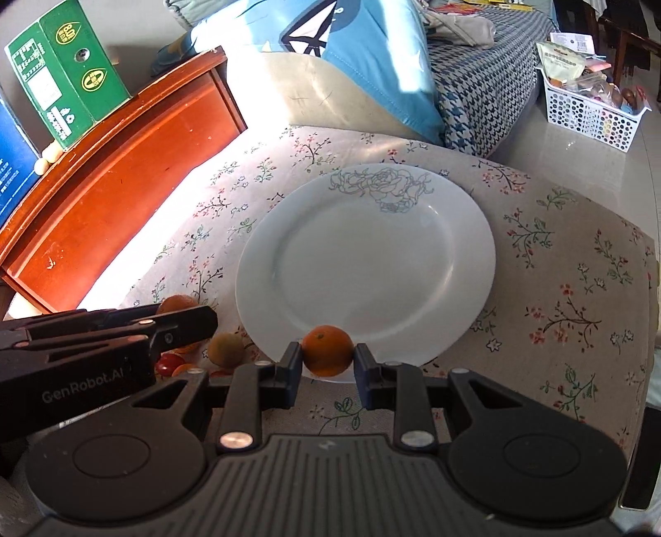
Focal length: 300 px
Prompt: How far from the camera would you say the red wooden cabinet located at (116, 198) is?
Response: The camera is 35.3 centimeters from the red wooden cabinet located at (116, 198).

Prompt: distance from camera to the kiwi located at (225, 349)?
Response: Close to 20.9 centimeters.

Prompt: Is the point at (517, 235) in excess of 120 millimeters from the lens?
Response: Yes

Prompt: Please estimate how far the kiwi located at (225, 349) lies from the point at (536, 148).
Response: Roughly 102.2 centimeters.

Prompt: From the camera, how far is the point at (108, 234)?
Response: The camera is 36.3 centimeters from the point at (108, 234).

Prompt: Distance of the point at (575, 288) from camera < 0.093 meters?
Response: No

